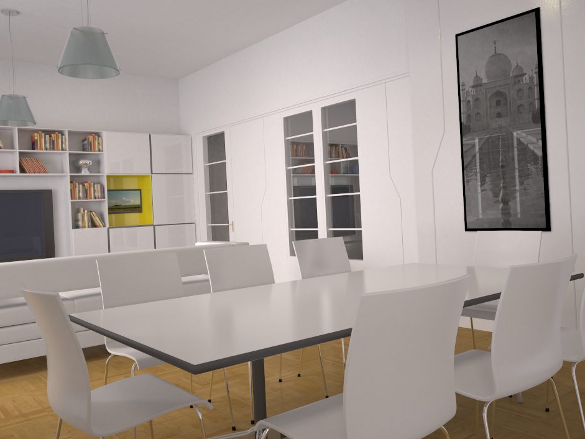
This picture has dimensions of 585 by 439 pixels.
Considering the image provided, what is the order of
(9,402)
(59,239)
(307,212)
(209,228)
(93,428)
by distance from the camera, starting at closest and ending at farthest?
(93,428), (9,402), (307,212), (59,239), (209,228)

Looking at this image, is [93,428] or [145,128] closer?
[93,428]

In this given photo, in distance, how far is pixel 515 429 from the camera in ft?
9.09

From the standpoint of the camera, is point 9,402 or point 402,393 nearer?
point 402,393

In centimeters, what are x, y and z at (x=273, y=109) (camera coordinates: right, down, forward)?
(-26, -148, 741)

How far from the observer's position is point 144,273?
3179mm

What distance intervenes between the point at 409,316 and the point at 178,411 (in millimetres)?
2194

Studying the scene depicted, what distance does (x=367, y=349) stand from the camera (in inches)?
57.8

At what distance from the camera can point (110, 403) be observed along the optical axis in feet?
6.77

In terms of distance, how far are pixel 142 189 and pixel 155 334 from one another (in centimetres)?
738

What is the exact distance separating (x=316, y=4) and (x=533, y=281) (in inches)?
204

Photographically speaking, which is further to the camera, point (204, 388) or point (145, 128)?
point (145, 128)

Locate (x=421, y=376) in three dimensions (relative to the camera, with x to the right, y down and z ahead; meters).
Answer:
(0.38, 0.46, 1.62)

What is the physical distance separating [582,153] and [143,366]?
3.47 meters

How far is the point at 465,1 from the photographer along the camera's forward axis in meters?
4.84

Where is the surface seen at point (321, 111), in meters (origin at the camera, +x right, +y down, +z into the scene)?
(0.35, -1.31, 6.68)

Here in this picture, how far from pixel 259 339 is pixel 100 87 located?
7.90 metres

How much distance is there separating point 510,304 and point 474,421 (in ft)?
4.17

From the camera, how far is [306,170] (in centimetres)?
702

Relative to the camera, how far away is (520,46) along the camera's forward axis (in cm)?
445

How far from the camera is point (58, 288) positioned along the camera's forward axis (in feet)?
14.2

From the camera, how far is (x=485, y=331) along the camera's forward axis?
4.86 m

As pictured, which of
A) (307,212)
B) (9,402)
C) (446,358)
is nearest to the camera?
(446,358)
